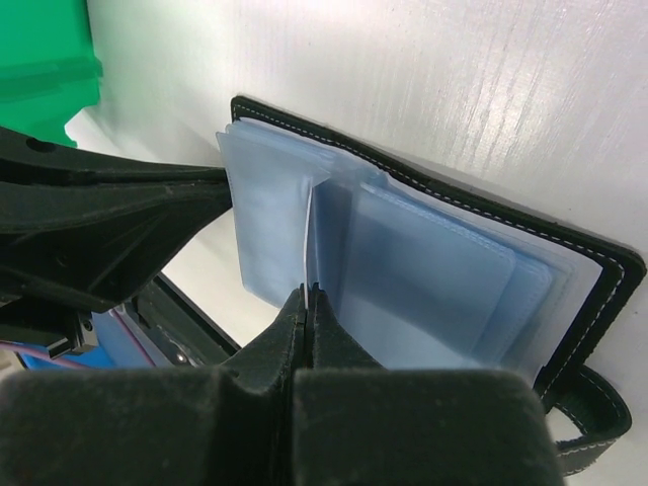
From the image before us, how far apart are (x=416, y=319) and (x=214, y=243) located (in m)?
0.150

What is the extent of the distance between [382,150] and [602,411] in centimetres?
10.3

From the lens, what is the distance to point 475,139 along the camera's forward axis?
110 millimetres

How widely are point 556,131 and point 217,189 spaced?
137mm

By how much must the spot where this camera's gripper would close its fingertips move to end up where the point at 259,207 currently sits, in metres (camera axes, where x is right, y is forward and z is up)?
(-0.023, 0.024, 0.036)

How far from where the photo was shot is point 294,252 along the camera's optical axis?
6.84 inches

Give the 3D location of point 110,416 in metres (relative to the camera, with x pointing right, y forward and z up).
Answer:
(-0.017, 0.032, -0.014)

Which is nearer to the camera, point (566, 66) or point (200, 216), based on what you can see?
point (566, 66)

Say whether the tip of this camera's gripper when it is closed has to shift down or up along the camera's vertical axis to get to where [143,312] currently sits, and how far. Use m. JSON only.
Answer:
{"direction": "down", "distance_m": 0.056}

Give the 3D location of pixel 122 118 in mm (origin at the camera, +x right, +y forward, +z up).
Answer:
(-136, 262, 84)

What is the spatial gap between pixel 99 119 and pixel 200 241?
12.5 centimetres

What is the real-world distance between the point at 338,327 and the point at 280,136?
8.3 cm

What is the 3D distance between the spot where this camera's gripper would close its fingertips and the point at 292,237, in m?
0.032

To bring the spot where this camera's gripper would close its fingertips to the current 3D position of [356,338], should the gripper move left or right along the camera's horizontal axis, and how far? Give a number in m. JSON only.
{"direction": "right", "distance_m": 0.019}

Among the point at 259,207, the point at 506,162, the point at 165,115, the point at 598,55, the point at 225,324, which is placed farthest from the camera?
the point at 225,324

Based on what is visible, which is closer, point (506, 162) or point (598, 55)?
point (598, 55)

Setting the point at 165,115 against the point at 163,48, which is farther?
the point at 165,115

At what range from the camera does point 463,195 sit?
0.117 m

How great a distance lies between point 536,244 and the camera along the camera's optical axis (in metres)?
0.108

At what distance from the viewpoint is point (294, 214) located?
162 mm

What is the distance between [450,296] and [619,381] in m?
0.051

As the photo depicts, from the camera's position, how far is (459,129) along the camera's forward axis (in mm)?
112

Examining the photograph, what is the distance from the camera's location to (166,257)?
192 millimetres

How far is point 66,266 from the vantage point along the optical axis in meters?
0.159

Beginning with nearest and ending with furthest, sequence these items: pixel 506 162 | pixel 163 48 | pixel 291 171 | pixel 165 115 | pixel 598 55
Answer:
pixel 598 55, pixel 506 162, pixel 291 171, pixel 163 48, pixel 165 115

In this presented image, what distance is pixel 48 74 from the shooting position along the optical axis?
0.738ft

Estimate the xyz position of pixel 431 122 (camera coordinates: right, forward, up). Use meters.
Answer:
(0.031, 0.116, 0.036)
